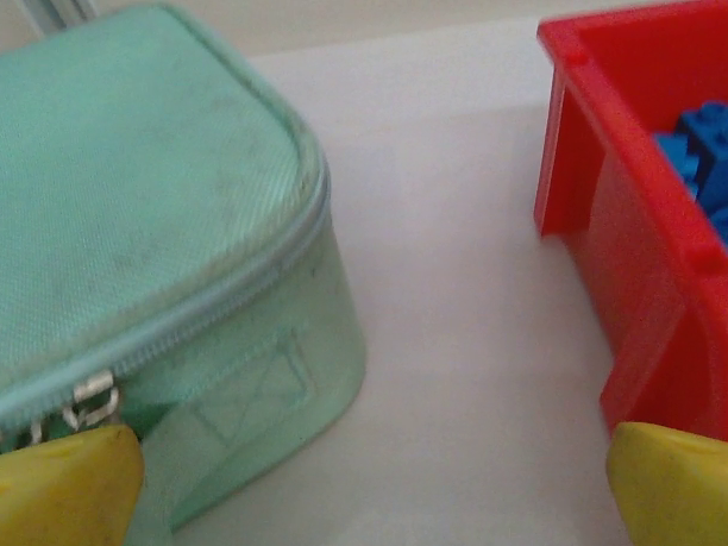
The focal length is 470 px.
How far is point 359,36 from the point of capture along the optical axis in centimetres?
42.4

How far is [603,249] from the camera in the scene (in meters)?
0.156

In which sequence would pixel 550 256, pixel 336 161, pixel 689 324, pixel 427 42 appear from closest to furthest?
pixel 689 324 → pixel 550 256 → pixel 336 161 → pixel 427 42

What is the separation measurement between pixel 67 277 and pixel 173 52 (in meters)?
0.118

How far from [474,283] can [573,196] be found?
0.052 meters

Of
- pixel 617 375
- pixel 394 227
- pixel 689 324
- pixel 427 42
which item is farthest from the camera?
pixel 427 42

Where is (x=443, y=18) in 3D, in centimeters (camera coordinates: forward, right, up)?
(40.8, 6.9, 22.3)

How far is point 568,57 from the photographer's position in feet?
0.501

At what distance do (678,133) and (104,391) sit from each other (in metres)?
0.220

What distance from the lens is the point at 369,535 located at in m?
0.140

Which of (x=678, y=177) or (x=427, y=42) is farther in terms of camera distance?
(x=427, y=42)

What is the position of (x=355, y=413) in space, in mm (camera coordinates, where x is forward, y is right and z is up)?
(167, -3, -50)

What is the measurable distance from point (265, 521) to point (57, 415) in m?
0.081

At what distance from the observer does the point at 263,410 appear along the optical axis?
133 mm

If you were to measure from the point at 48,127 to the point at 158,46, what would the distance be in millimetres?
56

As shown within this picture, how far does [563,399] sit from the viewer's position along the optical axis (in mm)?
158

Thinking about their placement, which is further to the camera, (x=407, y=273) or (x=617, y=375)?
(x=407, y=273)

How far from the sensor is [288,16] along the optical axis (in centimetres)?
41.7

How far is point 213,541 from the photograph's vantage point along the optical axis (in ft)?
0.478

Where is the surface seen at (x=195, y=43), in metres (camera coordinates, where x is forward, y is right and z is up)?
(0.187, -0.067, 0.092)

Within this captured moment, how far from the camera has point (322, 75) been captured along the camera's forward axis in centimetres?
35.6

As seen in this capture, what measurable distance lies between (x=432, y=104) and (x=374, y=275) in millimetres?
148

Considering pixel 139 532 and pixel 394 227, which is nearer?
pixel 139 532
